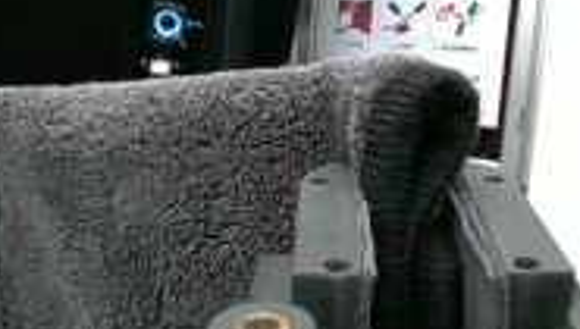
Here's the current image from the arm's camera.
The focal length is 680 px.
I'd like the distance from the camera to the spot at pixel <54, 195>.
Approximately 6.4 in.
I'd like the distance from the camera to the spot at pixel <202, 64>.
Approximately 58.9 in.
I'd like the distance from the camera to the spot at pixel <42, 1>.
Approximately 51.0 in.
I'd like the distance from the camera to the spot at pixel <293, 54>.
Approximately 63.9 in.
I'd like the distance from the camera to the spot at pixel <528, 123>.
Approximately 51.3 in.
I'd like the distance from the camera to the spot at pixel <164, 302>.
Approximately 5.2 in.
